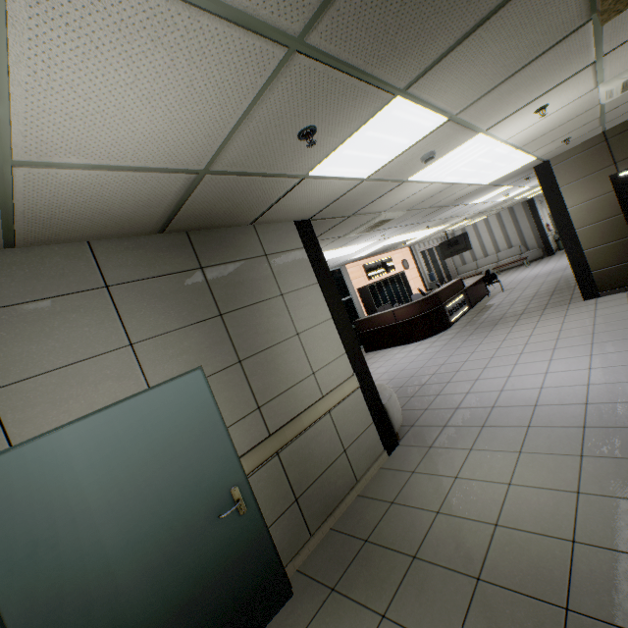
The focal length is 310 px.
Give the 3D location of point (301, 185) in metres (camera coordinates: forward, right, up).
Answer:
(3.00, -0.12, 1.22)

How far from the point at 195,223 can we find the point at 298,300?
1.43 m

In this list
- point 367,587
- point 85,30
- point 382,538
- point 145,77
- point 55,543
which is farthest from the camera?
point 382,538

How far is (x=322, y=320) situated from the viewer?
12.9ft

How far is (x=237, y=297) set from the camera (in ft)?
10.5

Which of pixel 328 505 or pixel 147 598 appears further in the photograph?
pixel 328 505

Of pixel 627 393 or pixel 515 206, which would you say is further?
pixel 515 206

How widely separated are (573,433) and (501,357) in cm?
282

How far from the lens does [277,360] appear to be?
11.0 ft

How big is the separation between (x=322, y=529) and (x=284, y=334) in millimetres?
2018

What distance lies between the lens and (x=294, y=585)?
2.72 meters

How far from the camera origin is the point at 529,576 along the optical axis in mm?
2070

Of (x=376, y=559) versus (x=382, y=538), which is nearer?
(x=376, y=559)

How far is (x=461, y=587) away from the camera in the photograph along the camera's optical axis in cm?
217

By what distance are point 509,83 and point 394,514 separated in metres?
3.98

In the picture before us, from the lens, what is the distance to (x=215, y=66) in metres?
1.35

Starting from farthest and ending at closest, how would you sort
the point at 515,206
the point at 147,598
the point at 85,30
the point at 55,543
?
1. the point at 515,206
2. the point at 147,598
3. the point at 55,543
4. the point at 85,30

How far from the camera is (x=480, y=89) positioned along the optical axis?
2.50 metres

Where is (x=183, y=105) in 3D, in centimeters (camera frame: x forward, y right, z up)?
(149, -62, 99)

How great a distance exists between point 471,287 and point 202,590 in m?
12.2

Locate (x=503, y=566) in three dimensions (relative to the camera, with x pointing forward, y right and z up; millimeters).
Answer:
(2193, 1326, -1765)

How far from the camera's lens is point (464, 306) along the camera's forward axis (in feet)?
36.1

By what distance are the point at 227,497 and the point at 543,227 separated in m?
20.4
